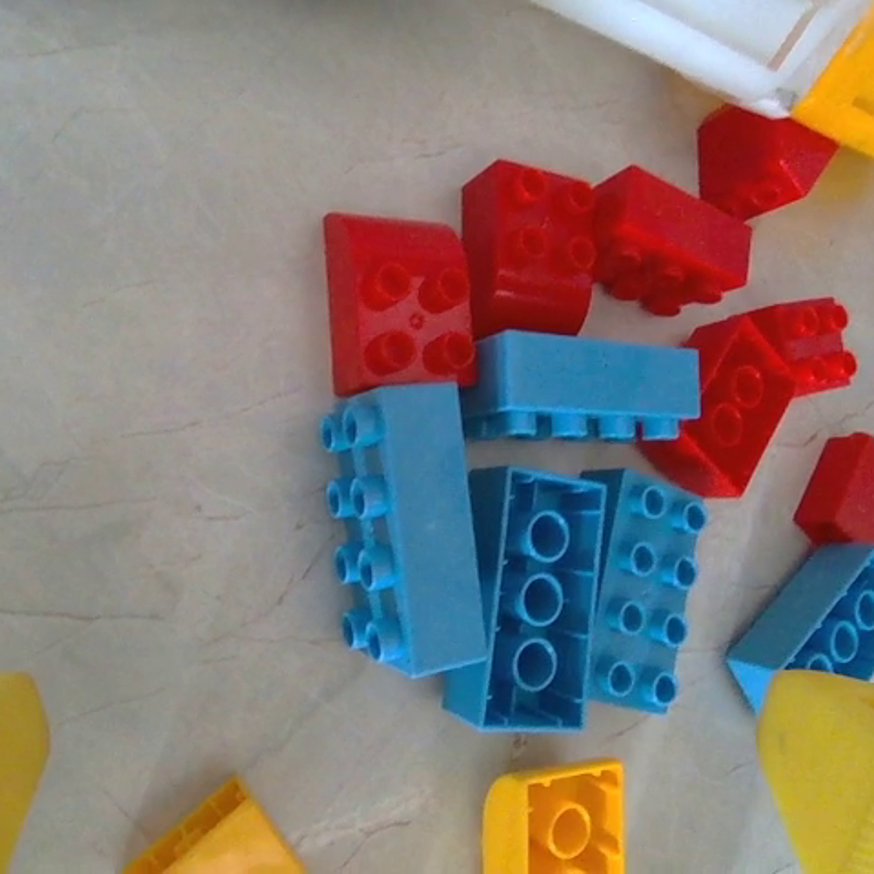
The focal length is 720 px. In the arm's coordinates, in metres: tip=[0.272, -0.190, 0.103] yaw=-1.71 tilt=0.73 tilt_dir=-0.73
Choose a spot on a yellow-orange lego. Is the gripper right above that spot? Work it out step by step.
Yellow-orange lego: pixel (554, 820)
Spot straight below the gripper: (237, 633)
Offset right in the picture ≈ 0.075 m
Offset up in the picture ≈ -0.048 m
Picture right, in the arm's axes = (cos(yaw), sin(yaw)) = (cos(-1.71), sin(-1.71)) = (-0.139, -0.990)
Picture up, in the arm's axes = (-sin(yaw), cos(yaw)) = (0.990, -0.139)
Move = offset right · picture right + offset up · picture up = 0.075 · (-0.139, -0.990) + (-0.048) · (0.990, -0.139) = (-0.058, -0.068) m
New position = tip + move = (0.272, -0.190) + (-0.058, -0.068) = (0.214, -0.258) m
Distance to move = √((-0.058)² + (-0.068)²) = 0.089 m
Lined up (within 0.02 m)? 0.089 ≥ 0.02, so no
